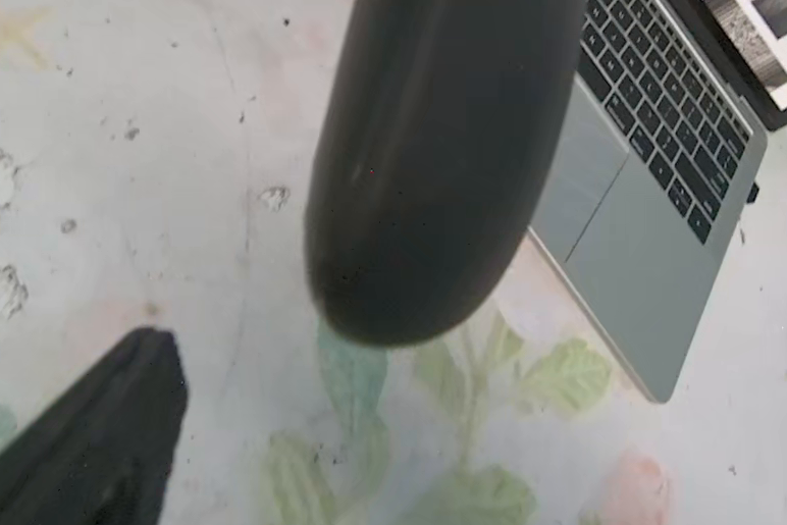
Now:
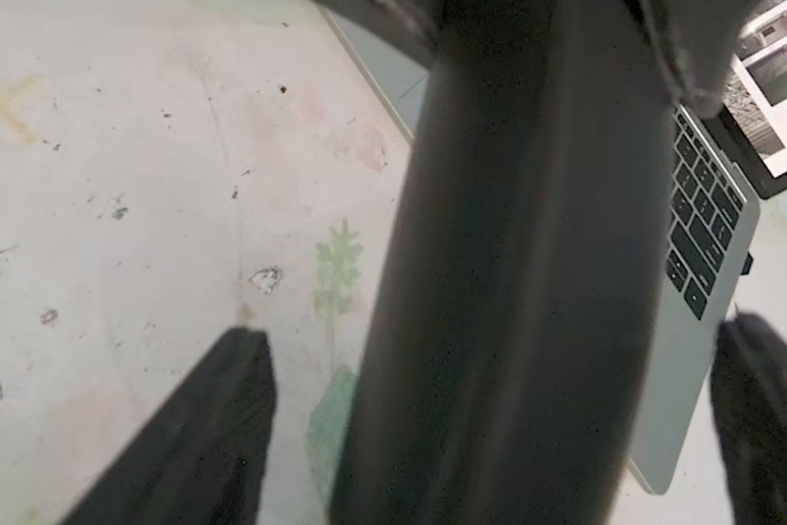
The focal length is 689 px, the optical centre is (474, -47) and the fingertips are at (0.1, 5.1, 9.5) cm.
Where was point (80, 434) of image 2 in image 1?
[100, 332]
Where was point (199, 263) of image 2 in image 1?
[209, 181]
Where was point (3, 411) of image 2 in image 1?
[29, 309]
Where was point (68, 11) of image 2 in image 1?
out of view
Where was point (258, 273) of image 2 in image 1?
[266, 191]
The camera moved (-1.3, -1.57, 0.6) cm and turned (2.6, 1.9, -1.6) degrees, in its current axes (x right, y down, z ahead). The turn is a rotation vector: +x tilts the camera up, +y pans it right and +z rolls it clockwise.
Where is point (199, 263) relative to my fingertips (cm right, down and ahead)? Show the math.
Same point in image 1: (209, 181)
Lens distortion: small, but non-square pixels can throw off triangulation
Depth by eye ≈ 26.1 cm
Right of the camera ≈ -10.5 cm
Down from the camera ≈ 11.0 cm
From the fingertips = (right, down, depth) − fingertips = (-10.5, 11.0, 26.1) − (0.1, 5.1, 9.5) = (-10.6, 5.9, 16.6) cm
Between the fingers? no
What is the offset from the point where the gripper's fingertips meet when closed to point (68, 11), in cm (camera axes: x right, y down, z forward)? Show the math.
Same point in image 1: out of view, so can't triangulate
Depth by eye ≈ 27.0 cm
Right of the camera ≈ -16.0 cm
Down from the camera ≈ 2.1 cm
From the fingertips = (right, down, depth) − fingertips = (-16.0, 2.1, 27.0) − (0.1, 5.1, 9.5) = (-16.1, -3.0, 17.5) cm
Between the fingers? no
